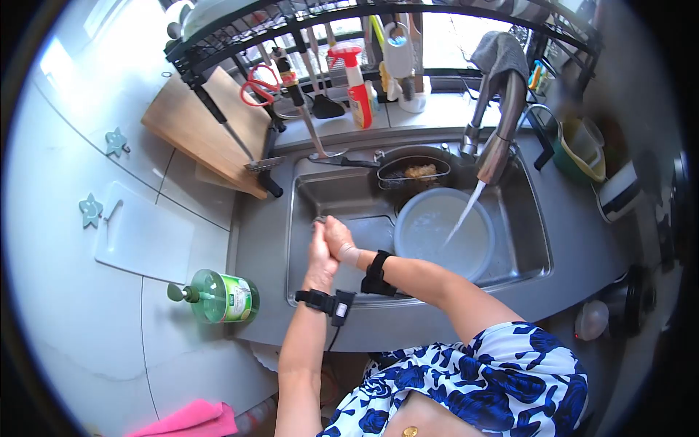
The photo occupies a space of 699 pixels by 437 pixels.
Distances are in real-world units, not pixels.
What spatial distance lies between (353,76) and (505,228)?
28.42 inches

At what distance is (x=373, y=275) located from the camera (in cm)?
41.6

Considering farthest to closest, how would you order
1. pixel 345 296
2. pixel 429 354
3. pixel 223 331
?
pixel 223 331 > pixel 345 296 > pixel 429 354

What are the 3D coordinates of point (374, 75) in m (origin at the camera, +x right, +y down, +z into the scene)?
(0.072, -0.369, 0.535)

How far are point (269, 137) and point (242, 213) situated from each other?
246 millimetres

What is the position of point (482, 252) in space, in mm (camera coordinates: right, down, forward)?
(399, 129, 576)

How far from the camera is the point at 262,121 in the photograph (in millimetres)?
617

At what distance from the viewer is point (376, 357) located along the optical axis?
0.441 m

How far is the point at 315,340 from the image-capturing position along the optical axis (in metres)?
0.349

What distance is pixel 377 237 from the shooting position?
2.558ft

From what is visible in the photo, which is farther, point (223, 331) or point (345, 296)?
point (223, 331)

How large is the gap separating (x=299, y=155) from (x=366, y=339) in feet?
1.890

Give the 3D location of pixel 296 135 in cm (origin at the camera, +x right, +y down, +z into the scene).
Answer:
(-17.5, -24.7, 71.1)

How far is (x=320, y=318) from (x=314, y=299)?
0.038 meters

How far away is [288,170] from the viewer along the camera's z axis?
2.207 feet

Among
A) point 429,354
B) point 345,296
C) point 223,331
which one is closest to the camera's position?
point 429,354

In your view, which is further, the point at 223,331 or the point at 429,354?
the point at 223,331

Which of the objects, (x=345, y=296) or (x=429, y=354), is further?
(x=345, y=296)

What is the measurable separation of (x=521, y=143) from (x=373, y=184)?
0.535 metres

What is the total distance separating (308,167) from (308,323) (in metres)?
0.488

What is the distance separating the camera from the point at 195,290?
13.94 inches

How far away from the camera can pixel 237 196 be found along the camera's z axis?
25.44 inches

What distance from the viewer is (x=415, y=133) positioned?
0.630 metres
